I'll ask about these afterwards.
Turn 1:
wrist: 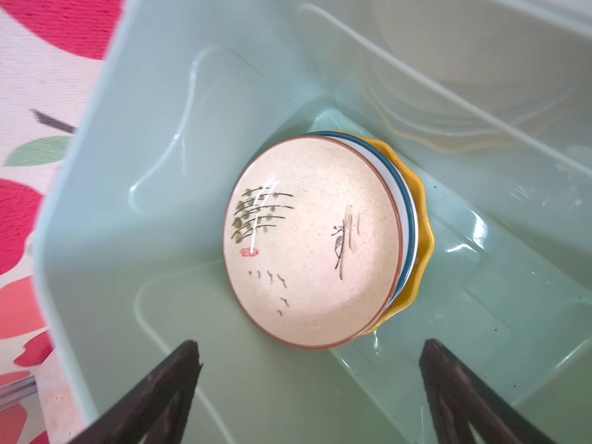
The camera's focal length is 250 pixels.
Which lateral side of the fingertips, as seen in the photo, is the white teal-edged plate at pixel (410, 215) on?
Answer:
right
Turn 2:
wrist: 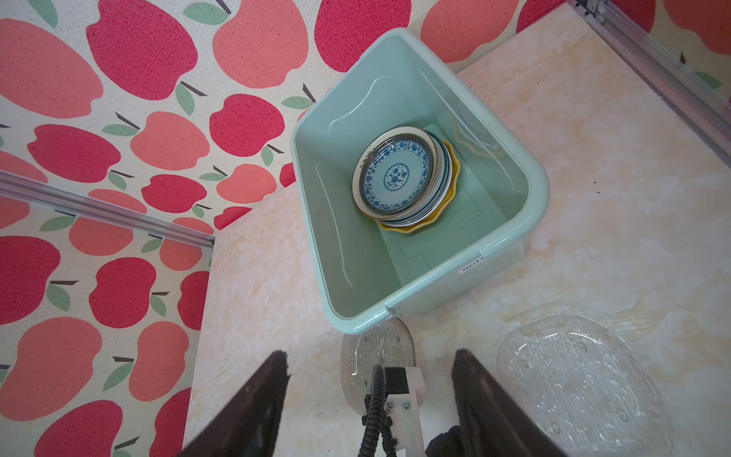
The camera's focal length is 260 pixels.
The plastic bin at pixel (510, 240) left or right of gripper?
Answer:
right
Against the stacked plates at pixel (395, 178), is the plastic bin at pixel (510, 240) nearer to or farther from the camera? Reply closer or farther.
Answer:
closer
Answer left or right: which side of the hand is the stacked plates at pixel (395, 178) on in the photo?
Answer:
right
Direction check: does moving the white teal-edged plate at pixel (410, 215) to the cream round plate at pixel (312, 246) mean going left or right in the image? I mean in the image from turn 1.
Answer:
left
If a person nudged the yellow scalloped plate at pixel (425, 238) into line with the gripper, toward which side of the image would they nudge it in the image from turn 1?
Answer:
left
